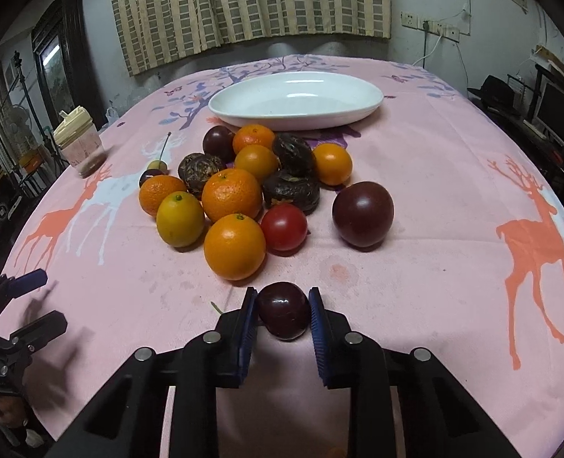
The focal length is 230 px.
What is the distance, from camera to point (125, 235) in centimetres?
18.2

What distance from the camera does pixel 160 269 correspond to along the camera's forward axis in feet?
0.497

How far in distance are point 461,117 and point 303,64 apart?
451 millimetres

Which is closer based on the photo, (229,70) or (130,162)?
(130,162)

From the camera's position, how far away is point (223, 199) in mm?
150

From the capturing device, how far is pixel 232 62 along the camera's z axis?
97.1 cm

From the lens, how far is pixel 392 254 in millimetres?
137

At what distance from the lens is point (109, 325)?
0.122 meters

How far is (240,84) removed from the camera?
357mm

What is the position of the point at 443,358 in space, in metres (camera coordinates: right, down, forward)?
(0.088, 0.069, 0.087)

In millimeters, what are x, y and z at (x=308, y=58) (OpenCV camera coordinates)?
(79, -527, 563)

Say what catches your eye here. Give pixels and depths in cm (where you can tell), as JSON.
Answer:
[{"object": "small dark red plum", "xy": [282, 310], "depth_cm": 10.4}, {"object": "red tomato", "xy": [284, 226], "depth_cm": 13.8}, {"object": "bench", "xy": [413, 281], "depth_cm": 12.2}, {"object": "white dish", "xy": [368, 105]}]

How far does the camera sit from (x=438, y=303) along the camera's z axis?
0.109 m

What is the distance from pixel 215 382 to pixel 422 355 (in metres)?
0.073

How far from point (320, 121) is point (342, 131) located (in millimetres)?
44

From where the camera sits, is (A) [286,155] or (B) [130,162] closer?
(A) [286,155]

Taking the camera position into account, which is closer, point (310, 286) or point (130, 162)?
point (310, 286)

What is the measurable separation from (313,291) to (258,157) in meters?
0.117
